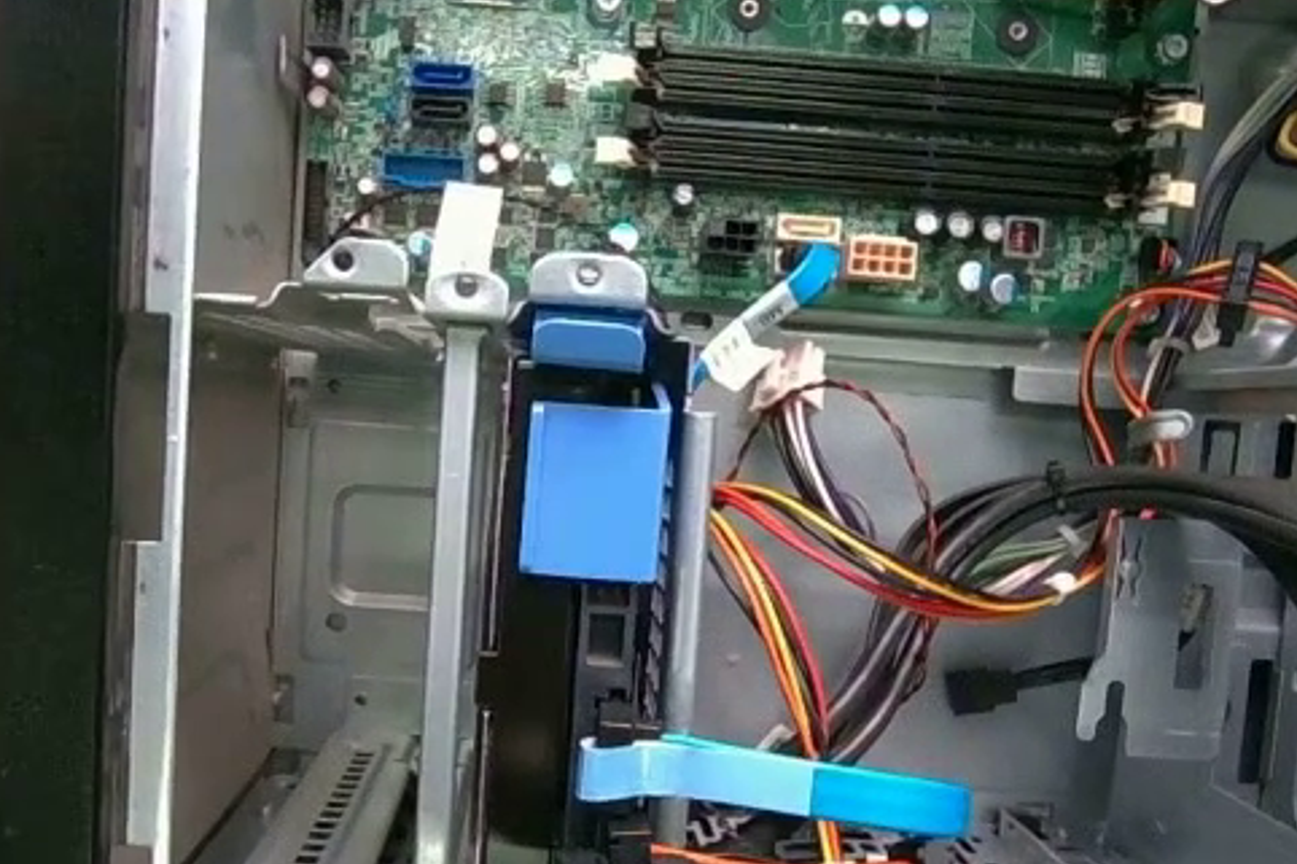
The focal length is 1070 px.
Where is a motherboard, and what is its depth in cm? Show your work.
Position in the image: (717, 52)
Opposite edges: (309, 40), (1187, 89)
Apparent size = √((1187 - 309)² + (89 - 40)²) = 879 px
True size ≈ 23.6 cm
Depth = focal length × true size / apparent size = 1070 × 23.6 / 879 = 28.7 cm
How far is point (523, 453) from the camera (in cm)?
16.2
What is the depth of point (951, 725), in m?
0.32
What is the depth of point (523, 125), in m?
0.29
